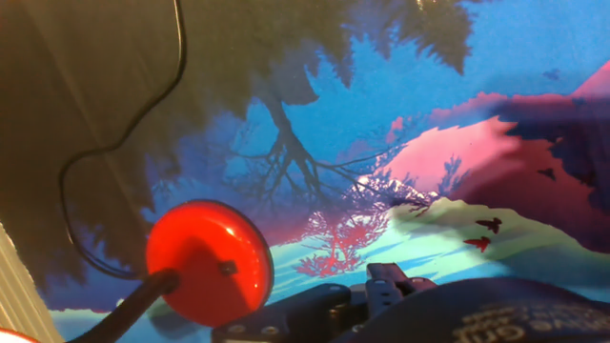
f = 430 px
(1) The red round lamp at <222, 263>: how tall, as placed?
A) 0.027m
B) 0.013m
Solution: A
